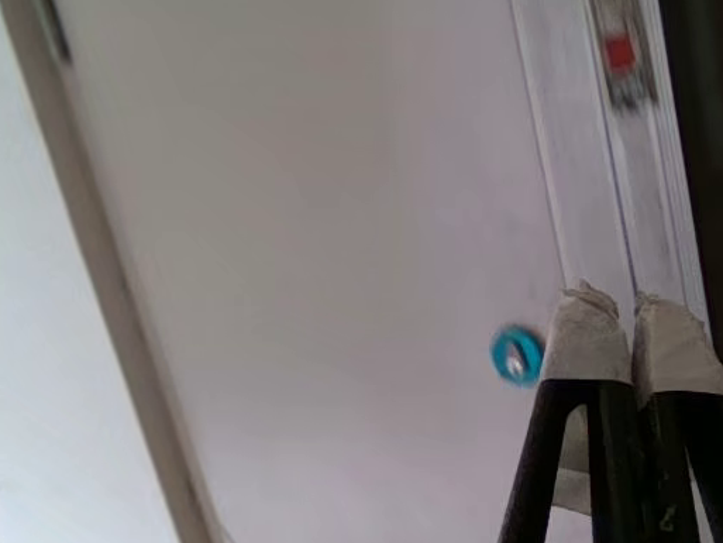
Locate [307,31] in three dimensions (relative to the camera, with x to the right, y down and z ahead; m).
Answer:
(-0.043, -0.216, 0.884)

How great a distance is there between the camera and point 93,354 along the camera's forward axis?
118.2cm

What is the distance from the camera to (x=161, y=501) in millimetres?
1162

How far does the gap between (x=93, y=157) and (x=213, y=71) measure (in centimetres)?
22.8

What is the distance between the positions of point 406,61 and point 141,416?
57.3 centimetres

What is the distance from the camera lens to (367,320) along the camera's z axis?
3.002 ft

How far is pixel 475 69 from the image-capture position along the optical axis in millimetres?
768

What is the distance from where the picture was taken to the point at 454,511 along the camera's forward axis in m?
0.894

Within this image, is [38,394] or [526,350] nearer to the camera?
[526,350]

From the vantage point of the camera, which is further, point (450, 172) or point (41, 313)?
point (41, 313)

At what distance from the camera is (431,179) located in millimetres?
824

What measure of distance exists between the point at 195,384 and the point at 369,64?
47.0 cm

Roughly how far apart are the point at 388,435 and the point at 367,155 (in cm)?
28.0

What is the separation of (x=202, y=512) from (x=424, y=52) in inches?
25.56

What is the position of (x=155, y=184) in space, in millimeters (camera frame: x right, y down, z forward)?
(-218, -92, 1082)

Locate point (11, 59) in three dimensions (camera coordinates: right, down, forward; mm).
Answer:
(-379, -231, 1139)

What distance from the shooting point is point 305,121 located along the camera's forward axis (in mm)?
912

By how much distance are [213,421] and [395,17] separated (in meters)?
0.537

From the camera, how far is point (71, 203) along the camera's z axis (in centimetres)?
113.5

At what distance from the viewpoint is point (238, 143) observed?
38.50 inches

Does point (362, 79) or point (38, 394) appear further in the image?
point (38, 394)
